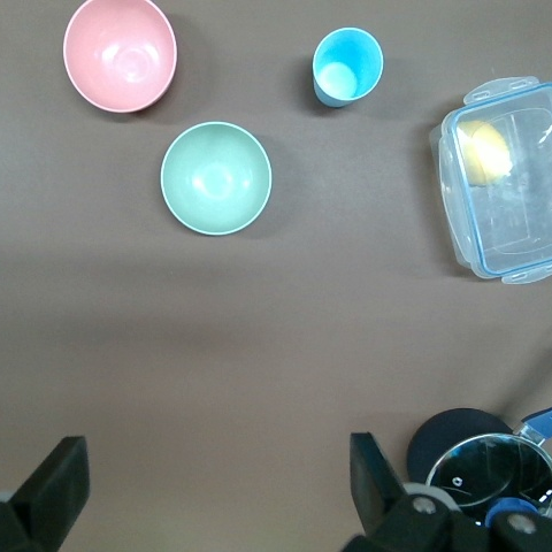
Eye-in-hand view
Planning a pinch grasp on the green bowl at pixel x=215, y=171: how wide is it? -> Around 0.14 m across.
